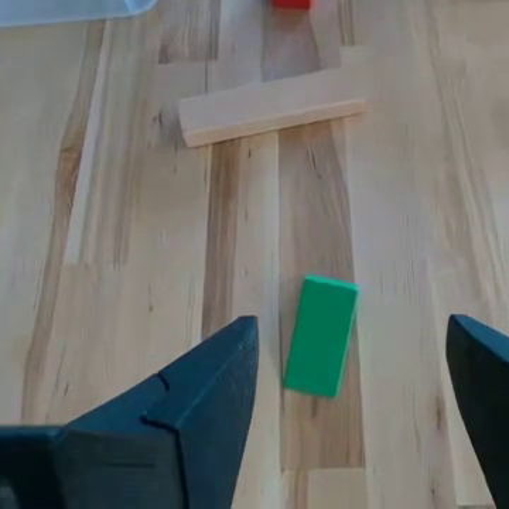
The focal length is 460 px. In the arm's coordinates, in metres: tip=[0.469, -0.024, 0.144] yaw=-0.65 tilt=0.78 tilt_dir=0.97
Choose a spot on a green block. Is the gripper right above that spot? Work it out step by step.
Green block: pixel (316, 361)
Spot straight below the gripper: (346, 403)
Gap right in the image ~ -0.016 m
Gap up in the image ~ 0.021 m
Image right, in the arm's axes = (cos(yaw), sin(yaw)) = (cos(-0.65), sin(-0.65)) = (0.796, -0.605)
Image up, in the arm's axes = (-sin(yaw), cos(yaw)) = (0.605, 0.796)
Move = gap right * image right + gap up * image up = -0.016 * (0.796, -0.605) + 0.021 * (0.605, 0.796) = (0.000, 0.026) m
Target = tip + move = (0.469, -0.024) + (0.000, 0.026) = (0.469, 0.002) m
Distance to move = sqrt(0.000**2 + 0.026**2) = 0.026 m
Lined up (within 0.02 m)? 0.026 >= 0.02, so no
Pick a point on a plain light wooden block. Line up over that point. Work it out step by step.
Plain light wooden block: pixel (266, 106)
Spot straight below the gripper: (346, 403)
Gap right in the image ~ -0.048 m
Gap up in the image ~ 0.184 m
Image right, in the arm's axes = (cos(yaw), sin(yaw)) = (cos(-0.65), sin(-0.65)) = (0.796, -0.605)
Image up, in the arm's axes = (-sin(yaw), cos(yaw)) = (0.605, 0.796)
Move = gap right * image right + gap up * image up = -0.048 * (0.796, -0.605) + 0.184 * (0.605, 0.796) = (0.073, 0.176) m
Target = tip + move = (0.469, -0.024) + (0.073, 0.176) = (0.542, 0.152) m
Distance to move = sqrt(0.073**2 + 0.176**2) = 0.191 m
Lined up already (within 0.02 m)? 0.191 >= 0.02, so no
